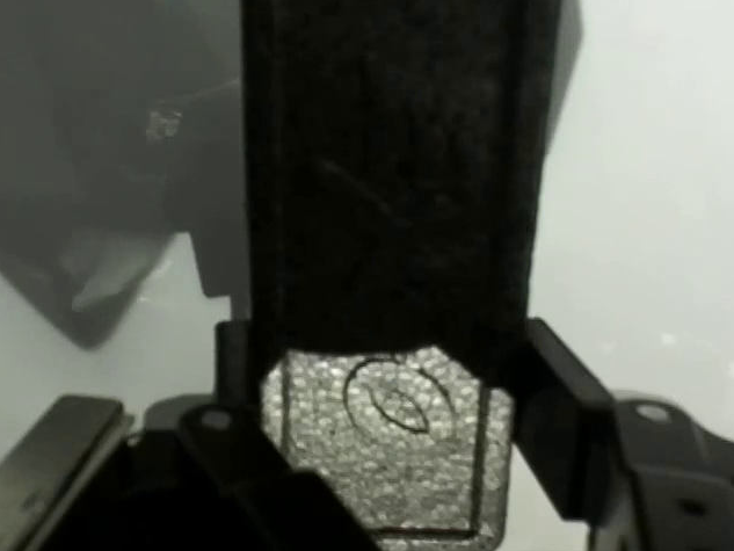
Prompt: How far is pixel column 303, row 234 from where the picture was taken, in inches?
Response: around 5.6 inches

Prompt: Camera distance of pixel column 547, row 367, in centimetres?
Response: around 15.1 centimetres

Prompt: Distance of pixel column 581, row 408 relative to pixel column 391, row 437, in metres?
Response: around 0.034 metres

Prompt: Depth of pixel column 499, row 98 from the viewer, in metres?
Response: around 0.139 metres

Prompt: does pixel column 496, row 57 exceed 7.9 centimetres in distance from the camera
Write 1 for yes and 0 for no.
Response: 1

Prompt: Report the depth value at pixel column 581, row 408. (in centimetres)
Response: around 13.8 centimetres

